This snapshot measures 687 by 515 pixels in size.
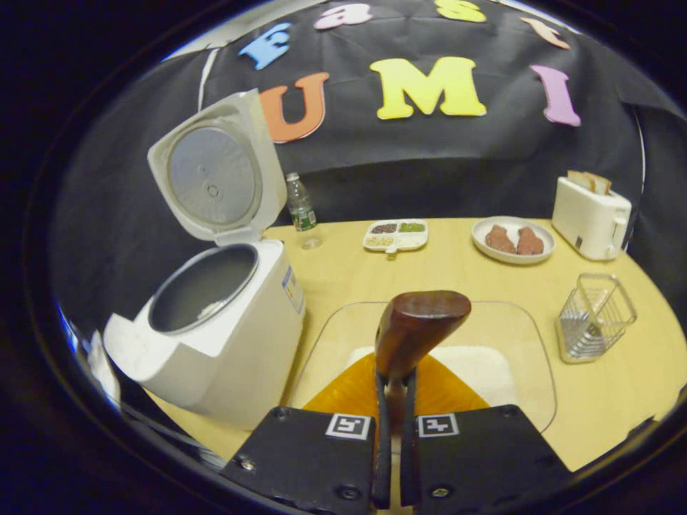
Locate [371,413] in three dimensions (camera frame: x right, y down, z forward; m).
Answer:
(0.008, 0.071, 0.073)

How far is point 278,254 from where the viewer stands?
0.961ft

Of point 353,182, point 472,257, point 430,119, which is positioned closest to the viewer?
point 472,257

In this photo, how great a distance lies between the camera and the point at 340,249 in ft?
1.921

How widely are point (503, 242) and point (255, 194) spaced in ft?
1.633

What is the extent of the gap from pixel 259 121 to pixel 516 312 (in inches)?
18.93

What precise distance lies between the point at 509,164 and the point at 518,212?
199mm

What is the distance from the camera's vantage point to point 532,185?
55.3 centimetres

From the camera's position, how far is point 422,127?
603mm

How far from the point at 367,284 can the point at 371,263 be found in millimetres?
77

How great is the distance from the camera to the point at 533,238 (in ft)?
1.328

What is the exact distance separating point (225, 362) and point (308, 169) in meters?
0.769

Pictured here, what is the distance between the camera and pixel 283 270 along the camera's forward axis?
11.64 inches

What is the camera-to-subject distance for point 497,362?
210mm

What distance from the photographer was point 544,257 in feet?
1.086

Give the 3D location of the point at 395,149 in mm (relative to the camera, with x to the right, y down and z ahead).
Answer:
(153, -405, 666)

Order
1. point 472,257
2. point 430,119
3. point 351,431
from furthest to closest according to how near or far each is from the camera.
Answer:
point 430,119, point 472,257, point 351,431

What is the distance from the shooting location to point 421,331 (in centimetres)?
7.2

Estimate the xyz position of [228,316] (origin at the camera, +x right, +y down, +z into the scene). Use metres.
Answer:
(-0.115, 0.062, 0.198)

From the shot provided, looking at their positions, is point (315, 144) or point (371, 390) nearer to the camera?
point (371, 390)

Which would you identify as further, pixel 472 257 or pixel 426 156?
pixel 426 156

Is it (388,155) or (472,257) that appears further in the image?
(388,155)

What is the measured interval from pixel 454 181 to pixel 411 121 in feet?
0.888
